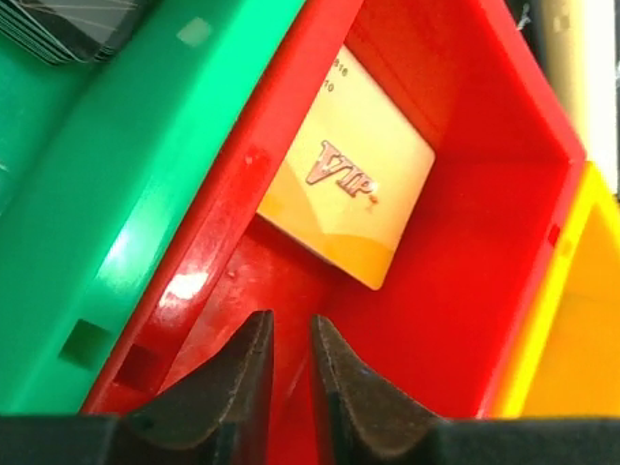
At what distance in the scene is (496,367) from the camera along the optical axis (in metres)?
0.163

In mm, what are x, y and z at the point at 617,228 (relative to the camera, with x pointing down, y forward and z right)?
(-1, 210, 120)

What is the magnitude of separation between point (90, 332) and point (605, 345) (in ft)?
0.833

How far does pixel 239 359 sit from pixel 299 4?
0.069 m

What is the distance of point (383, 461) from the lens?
0.044 meters

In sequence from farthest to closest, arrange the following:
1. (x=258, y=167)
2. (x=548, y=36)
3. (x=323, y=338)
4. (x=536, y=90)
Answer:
(x=548, y=36)
(x=536, y=90)
(x=323, y=338)
(x=258, y=167)

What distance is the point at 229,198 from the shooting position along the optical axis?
9.5 cm

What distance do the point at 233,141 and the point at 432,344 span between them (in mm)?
113

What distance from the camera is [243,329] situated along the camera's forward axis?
129 mm

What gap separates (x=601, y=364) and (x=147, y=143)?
24.9 cm

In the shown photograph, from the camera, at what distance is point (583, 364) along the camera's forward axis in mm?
260

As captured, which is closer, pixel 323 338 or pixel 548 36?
pixel 323 338

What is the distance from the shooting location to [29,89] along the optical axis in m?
0.143

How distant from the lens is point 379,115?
7.44 inches

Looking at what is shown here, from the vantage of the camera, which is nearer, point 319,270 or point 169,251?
point 169,251

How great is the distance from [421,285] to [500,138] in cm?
5.8

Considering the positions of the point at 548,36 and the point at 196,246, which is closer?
the point at 196,246

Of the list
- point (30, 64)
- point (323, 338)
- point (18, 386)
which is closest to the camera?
point (18, 386)

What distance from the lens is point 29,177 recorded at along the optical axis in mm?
139

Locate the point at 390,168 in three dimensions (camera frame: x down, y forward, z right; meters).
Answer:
(-0.023, 0.194, 0.029)

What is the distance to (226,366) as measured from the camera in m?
0.101

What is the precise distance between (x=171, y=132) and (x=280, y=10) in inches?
1.27

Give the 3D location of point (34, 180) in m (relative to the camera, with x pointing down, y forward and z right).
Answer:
(-0.013, 0.132, -0.069)
